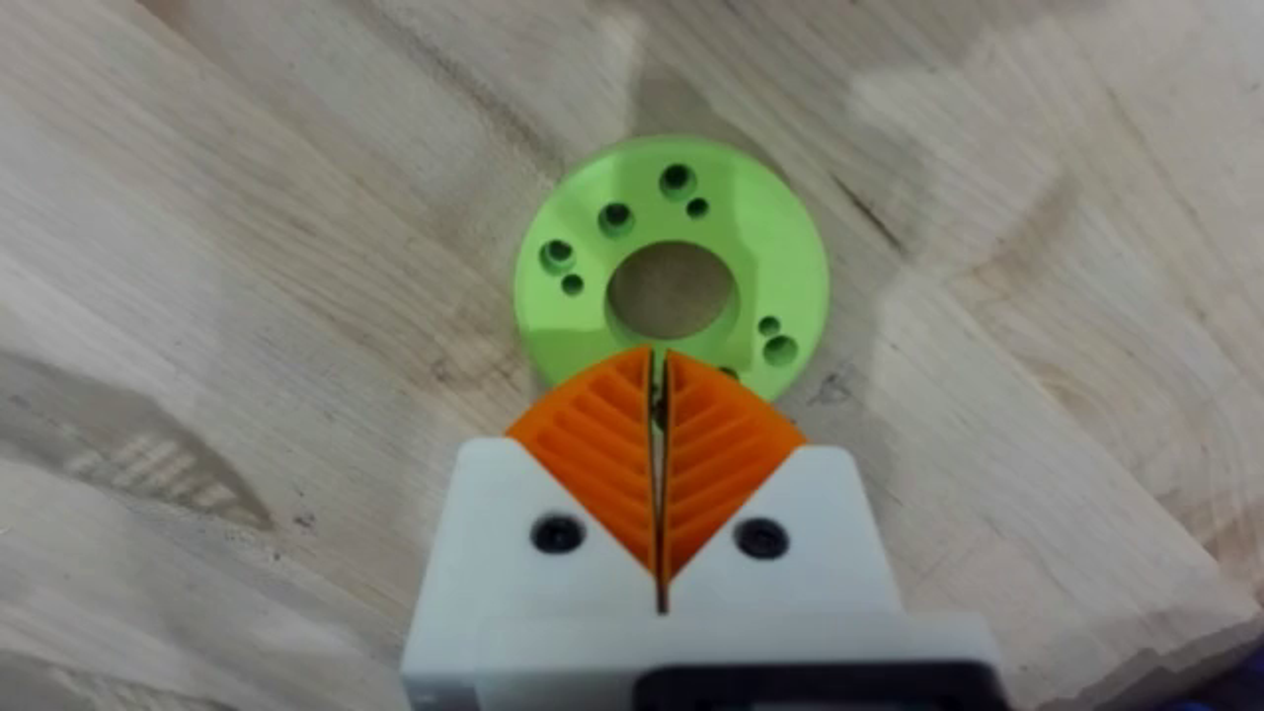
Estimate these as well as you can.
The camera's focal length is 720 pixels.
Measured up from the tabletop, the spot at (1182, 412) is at 0 cm.
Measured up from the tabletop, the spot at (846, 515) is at 13 cm.
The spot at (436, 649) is 15 cm above the tabletop.
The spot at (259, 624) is 0 cm above the tabletop.
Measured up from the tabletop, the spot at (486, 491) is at 12 cm.
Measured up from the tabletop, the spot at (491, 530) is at 13 cm.
